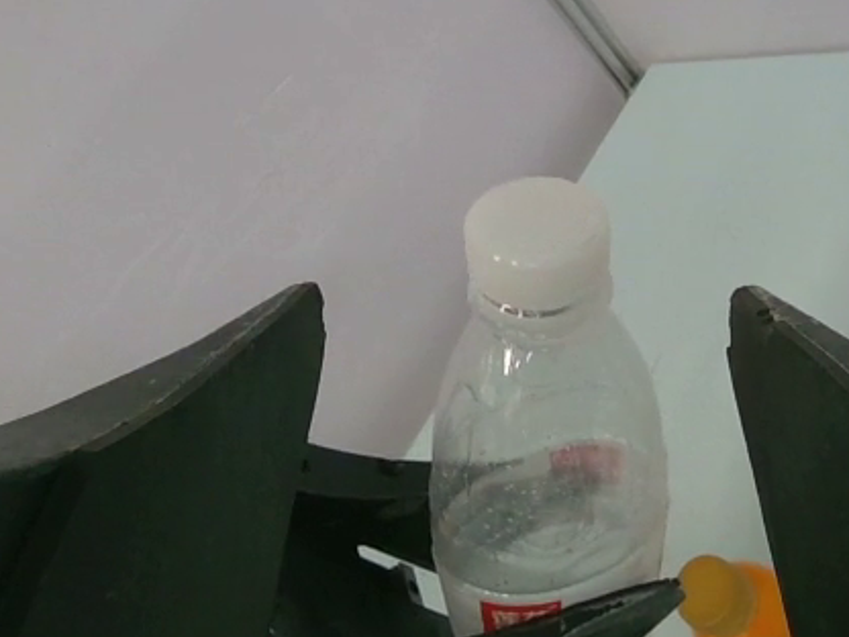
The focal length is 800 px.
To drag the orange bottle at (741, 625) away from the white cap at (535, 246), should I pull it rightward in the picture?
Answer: yes
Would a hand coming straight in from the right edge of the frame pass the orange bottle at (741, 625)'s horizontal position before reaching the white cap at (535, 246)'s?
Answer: yes
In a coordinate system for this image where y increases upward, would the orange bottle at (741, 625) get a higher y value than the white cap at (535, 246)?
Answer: no
